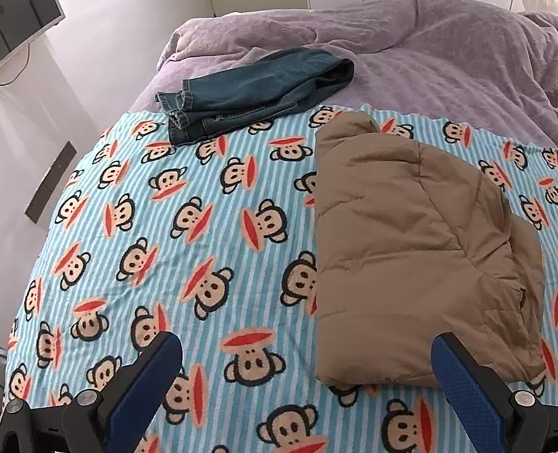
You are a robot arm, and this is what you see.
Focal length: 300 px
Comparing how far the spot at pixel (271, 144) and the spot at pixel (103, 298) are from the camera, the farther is the spot at pixel (271, 144).
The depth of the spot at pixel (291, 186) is 48.9 cm.
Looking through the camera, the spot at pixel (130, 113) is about 68.4 cm away.
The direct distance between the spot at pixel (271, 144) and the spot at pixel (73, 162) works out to 125.4 cm.
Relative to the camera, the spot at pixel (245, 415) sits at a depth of 30.6 cm.
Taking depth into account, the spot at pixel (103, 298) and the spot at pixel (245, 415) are 28.8 cm apart.
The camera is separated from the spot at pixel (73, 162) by 124.0 cm.
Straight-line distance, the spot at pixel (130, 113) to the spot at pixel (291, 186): 51.5 cm.
